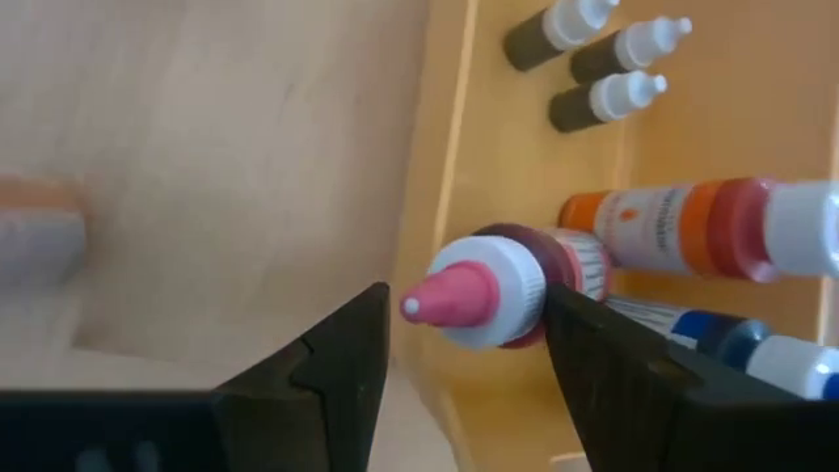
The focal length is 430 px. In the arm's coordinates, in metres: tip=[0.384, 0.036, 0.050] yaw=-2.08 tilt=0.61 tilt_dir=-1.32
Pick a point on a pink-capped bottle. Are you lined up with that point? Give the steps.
Pink-capped bottle: at (488, 293)
Spot straight below the gripper: (461, 310)
Error right in the picture ≈ -0.003 m
Error up in the picture ≈ 0.005 m
Picture right, in the arm's axes = (cos(yaw), sin(yaw)) = (cos(-2.08), sin(-2.08)) = (-0.487, -0.873)
Picture up, in the arm's axes = (-sin(yaw), cos(yaw)) = (0.873, -0.487)
Move = error right * picture right + error up * picture up = -0.003 * (-0.487, -0.873) + 0.005 * (0.873, -0.487) = (0.006, 0.000) m
Goal = tip + move = (0.384, 0.036) + (0.006, 0.000) = (0.390, 0.036) m
Length of the move = sqrt(0.006^2 + 0.000^2) = 0.006 m
Lined up (within 0.02 m)? 0.006 < 0.02, so yes
